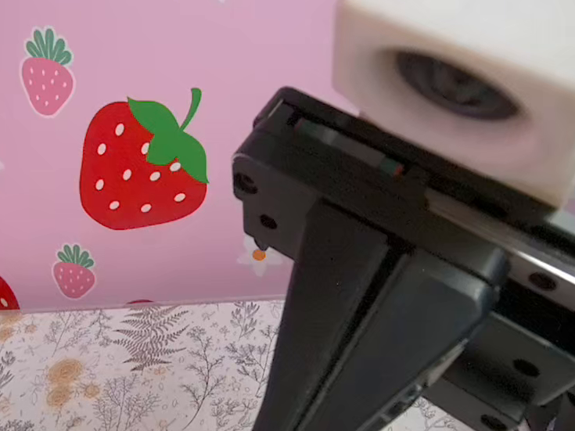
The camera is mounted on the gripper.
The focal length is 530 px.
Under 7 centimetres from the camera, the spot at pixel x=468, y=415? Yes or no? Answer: No
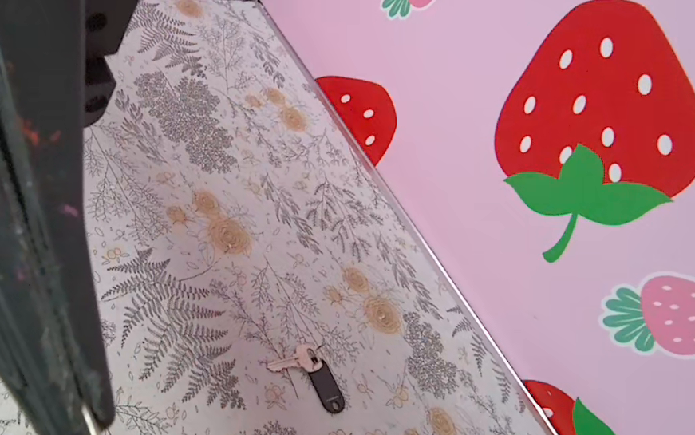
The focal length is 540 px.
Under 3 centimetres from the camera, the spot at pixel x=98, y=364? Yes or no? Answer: No
